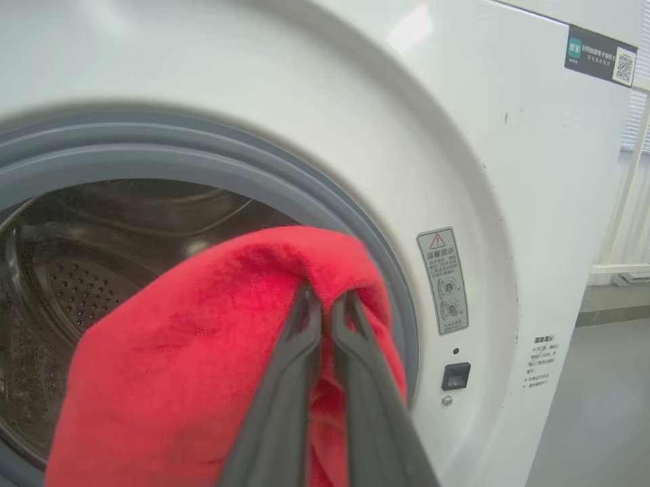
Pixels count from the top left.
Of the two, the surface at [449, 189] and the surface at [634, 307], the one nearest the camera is the surface at [449, 189].
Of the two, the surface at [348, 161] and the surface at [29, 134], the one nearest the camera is the surface at [29, 134].
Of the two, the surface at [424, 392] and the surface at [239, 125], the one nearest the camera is the surface at [239, 125].
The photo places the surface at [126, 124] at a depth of 13.7cm.
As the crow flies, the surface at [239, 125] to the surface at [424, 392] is 22.1cm.
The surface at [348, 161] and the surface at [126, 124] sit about 10.5cm from each other.
